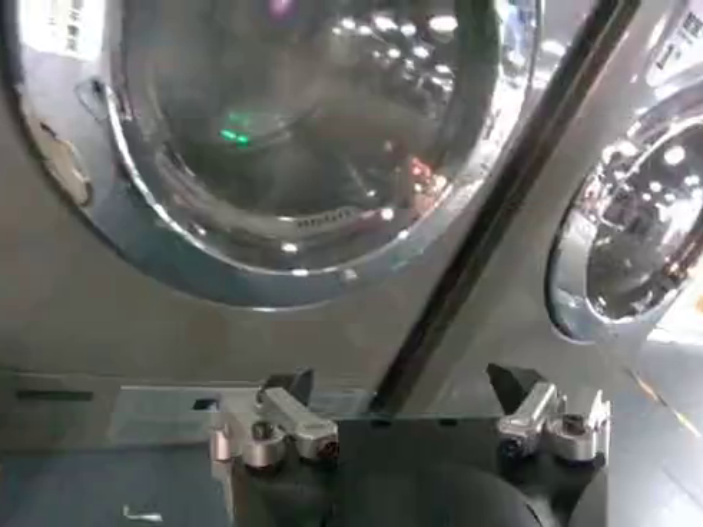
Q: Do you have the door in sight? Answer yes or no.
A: yes
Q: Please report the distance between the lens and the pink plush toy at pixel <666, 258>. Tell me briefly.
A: I can't see the pink plush toy here.
